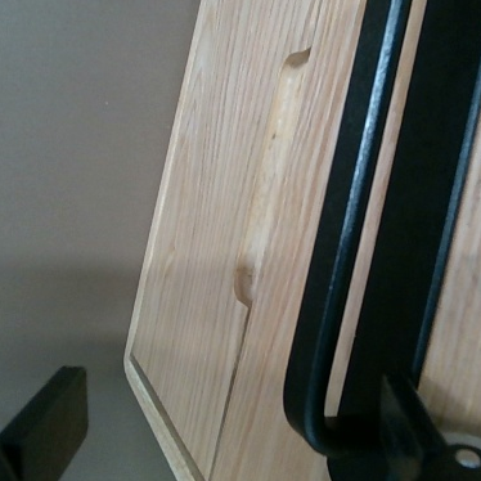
Prompt: Aligning with the handle seen at (362, 198). Lateral correction? Vertical correction?
Response: To face the handle seen at (362, 198) head-on, the hand should translate 0.038 m to the right and 0.054 m up.

Prompt: Range to the handle seen at (362, 198)?
Response: The camera sees the handle seen at (362, 198) at a depth of 0.136 m.

